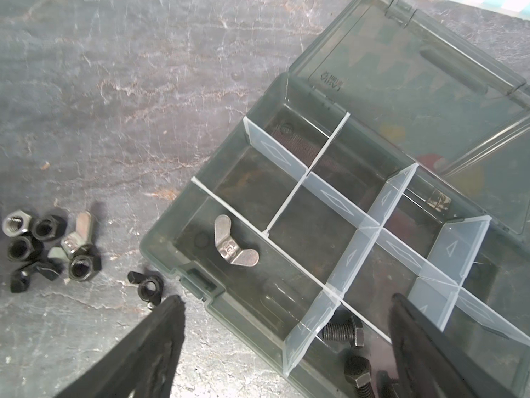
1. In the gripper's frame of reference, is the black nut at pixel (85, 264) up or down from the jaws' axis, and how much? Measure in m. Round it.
down 0.08 m
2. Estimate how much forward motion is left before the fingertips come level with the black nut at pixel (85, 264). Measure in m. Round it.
0.10 m
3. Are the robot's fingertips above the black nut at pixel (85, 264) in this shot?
no
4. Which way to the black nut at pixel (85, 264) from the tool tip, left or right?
left
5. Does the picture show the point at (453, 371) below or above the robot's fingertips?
below
